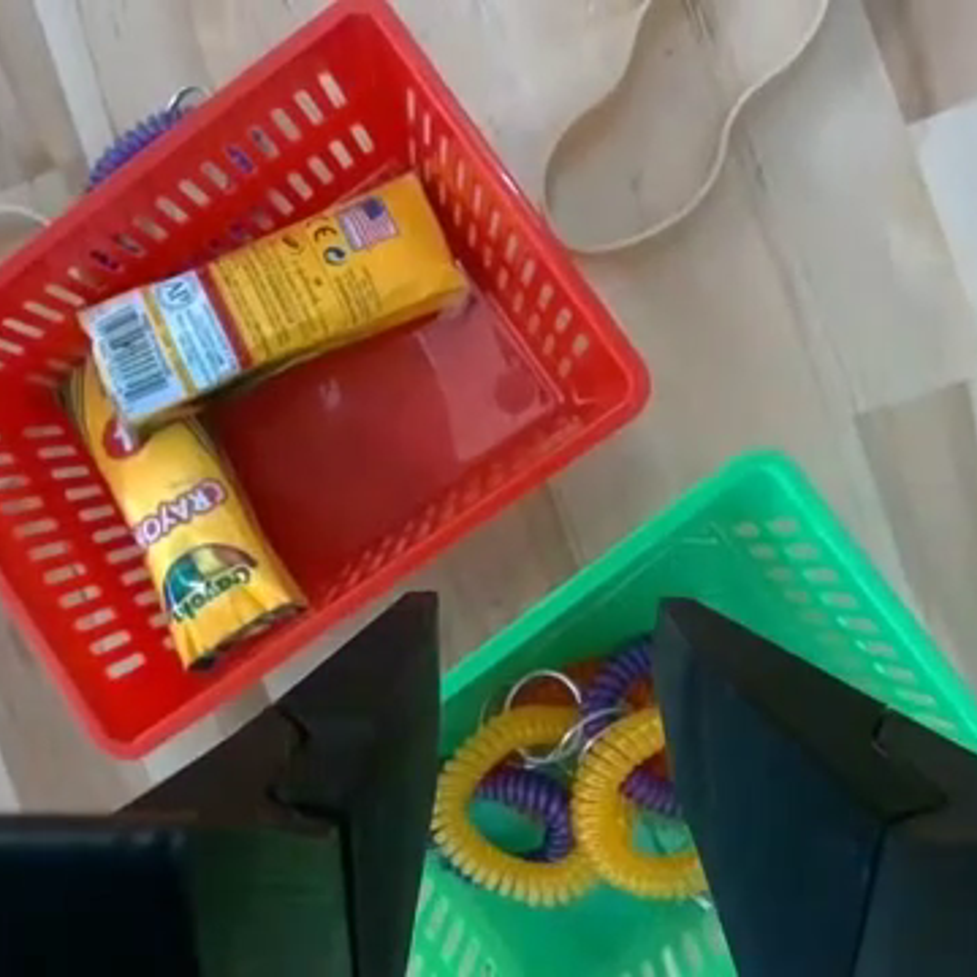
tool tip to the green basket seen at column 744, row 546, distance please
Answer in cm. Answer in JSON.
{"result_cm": 14}
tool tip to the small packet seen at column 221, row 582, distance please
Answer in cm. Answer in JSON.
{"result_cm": 13}
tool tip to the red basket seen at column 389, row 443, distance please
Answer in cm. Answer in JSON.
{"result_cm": 15}
